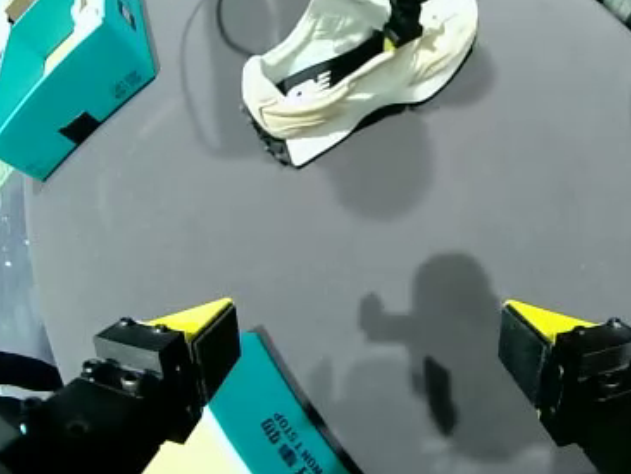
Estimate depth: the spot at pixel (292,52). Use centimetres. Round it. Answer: Approximately 34 cm.
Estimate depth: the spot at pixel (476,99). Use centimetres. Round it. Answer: Approximately 35 cm.
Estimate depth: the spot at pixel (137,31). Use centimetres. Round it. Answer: Approximately 47 cm.
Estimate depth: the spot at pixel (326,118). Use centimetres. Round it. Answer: Approximately 34 cm.
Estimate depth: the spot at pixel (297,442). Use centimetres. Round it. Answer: Approximately 28 cm.
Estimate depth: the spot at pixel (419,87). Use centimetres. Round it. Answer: Approximately 35 cm.
